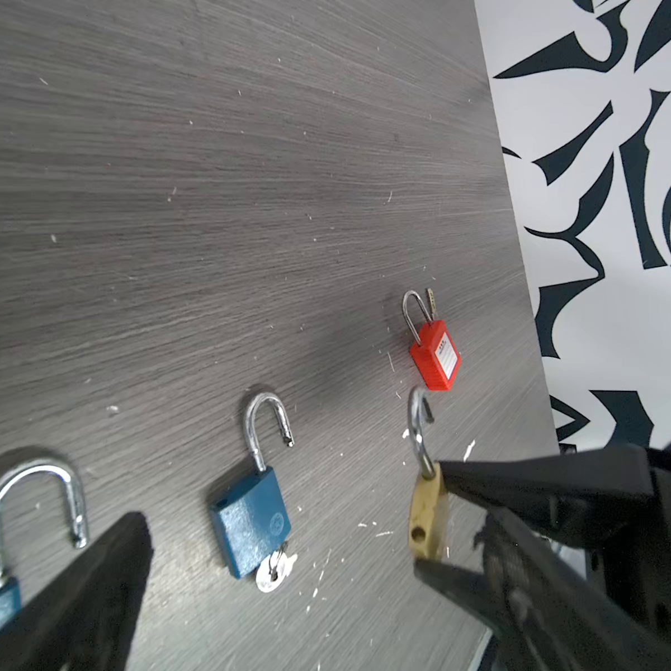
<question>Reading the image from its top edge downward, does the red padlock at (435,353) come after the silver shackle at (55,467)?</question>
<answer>no</answer>
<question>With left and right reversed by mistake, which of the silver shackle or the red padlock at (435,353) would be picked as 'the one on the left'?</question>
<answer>the red padlock</answer>
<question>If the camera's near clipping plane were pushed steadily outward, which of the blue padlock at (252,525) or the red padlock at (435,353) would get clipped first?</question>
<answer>the blue padlock</answer>
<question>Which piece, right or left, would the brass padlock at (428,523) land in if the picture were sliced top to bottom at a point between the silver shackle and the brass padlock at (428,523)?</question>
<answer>right</answer>
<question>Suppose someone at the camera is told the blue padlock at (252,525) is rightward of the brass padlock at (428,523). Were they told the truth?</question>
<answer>no</answer>
